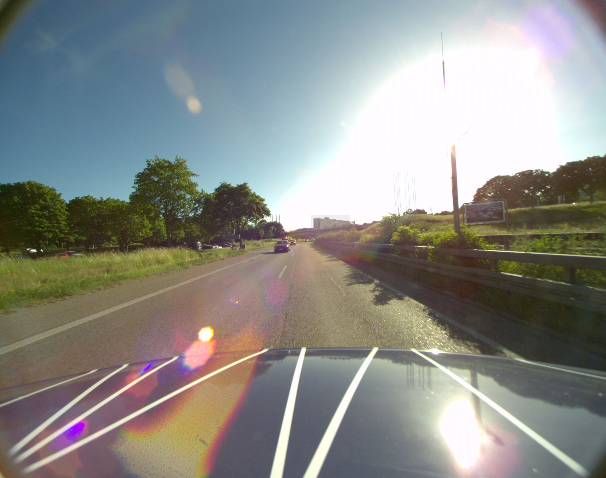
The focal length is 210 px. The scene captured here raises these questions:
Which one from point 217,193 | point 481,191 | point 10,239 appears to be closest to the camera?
point 217,193

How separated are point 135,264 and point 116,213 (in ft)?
123

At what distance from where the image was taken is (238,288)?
7.63 m

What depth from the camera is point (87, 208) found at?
39768 millimetres

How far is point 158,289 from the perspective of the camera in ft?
25.6

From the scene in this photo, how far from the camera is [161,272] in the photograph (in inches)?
440

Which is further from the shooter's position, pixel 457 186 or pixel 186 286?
pixel 186 286

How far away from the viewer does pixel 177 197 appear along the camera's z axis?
27729 millimetres

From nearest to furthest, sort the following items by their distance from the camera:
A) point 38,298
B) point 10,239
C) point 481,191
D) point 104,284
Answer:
point 38,298, point 104,284, point 10,239, point 481,191

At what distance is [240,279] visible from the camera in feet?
30.8

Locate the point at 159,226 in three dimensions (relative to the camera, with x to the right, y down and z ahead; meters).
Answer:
(-36.92, -3.88, 54.38)

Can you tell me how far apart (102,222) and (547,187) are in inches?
4333

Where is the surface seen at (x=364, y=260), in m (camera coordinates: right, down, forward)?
(3.60, 1.13, 12.65)

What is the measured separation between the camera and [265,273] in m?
10.9

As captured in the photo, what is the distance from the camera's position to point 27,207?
44.2 meters

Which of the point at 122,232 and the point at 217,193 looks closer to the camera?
the point at 217,193

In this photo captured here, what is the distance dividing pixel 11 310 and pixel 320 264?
451 inches

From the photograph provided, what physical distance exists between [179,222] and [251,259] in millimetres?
21448

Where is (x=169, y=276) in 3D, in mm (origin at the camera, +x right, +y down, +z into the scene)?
(-6857, 1789, 10856)

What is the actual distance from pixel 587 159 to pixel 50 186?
124 metres

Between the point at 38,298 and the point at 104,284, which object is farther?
the point at 104,284

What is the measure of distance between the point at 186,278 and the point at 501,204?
225 feet

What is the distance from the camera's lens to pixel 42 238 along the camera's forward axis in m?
45.7
